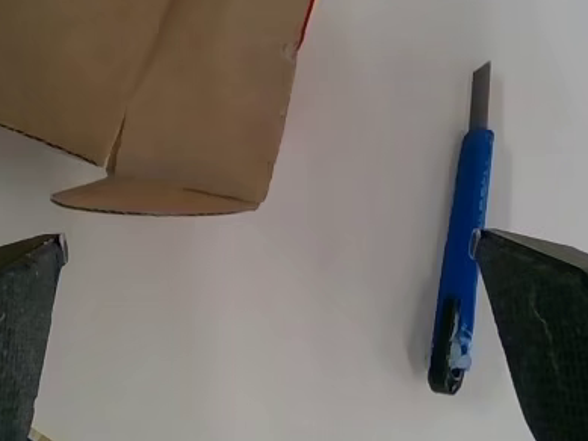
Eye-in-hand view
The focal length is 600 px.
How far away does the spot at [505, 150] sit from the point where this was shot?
10.8 inches
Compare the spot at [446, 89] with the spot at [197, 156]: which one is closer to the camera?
the spot at [197, 156]
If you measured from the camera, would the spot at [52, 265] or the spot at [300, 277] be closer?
the spot at [52, 265]
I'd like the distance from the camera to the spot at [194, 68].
8.8 inches
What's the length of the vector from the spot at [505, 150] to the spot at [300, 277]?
4.4 inches
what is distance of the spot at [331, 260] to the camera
9.6 inches
